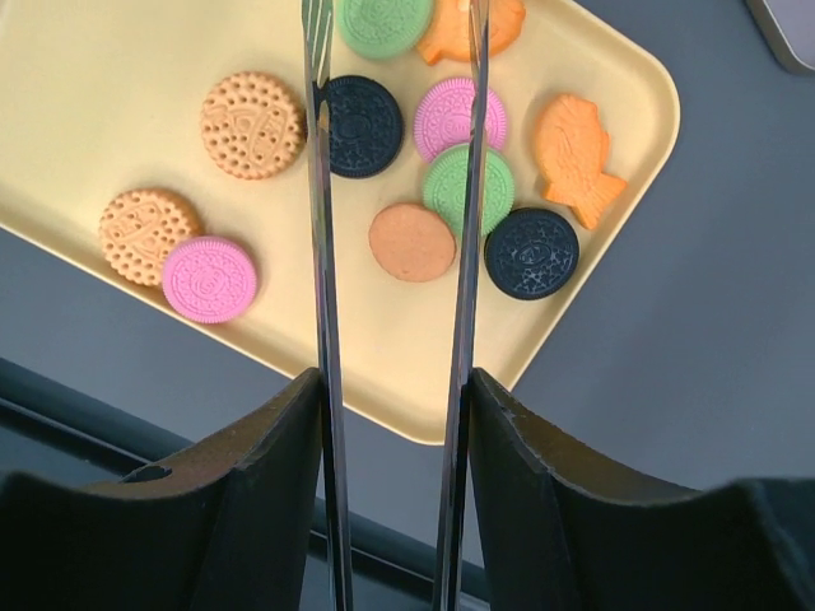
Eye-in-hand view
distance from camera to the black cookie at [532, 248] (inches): 10
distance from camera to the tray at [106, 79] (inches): 9
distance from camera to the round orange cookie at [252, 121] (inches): 9
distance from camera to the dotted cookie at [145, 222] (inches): 9
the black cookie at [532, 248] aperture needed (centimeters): 4
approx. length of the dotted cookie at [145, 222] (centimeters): 5
